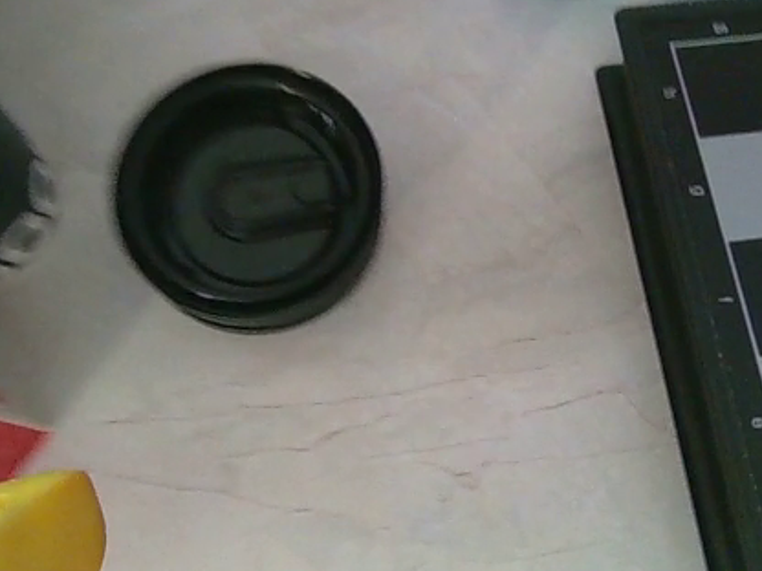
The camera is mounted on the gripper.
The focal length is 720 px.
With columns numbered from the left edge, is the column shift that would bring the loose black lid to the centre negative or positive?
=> positive
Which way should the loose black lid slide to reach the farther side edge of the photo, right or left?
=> right
